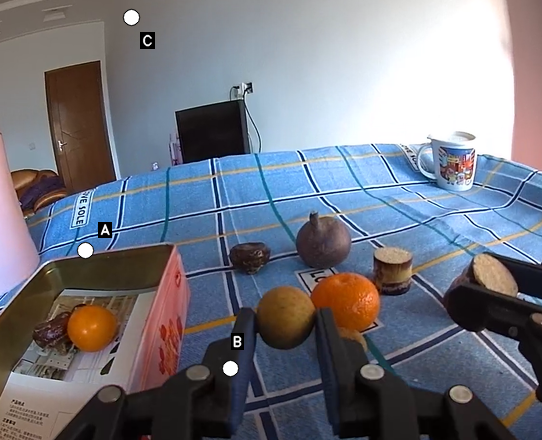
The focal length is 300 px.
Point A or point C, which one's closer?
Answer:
Point A.
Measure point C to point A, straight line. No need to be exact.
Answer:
3.60 m.
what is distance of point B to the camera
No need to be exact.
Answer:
0.08 m.
